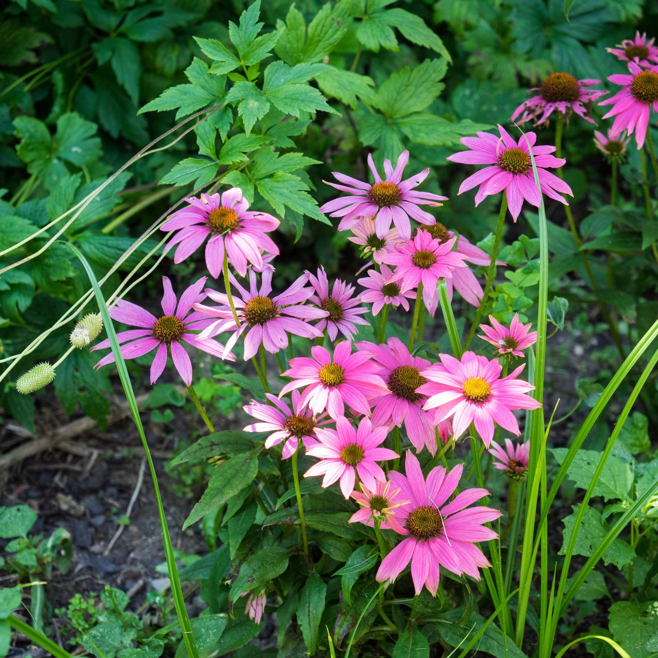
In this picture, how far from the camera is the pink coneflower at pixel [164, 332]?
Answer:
about 68.5 cm
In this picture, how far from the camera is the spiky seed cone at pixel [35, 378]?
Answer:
about 67.5 cm
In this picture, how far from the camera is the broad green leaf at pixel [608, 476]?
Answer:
about 76.8 cm
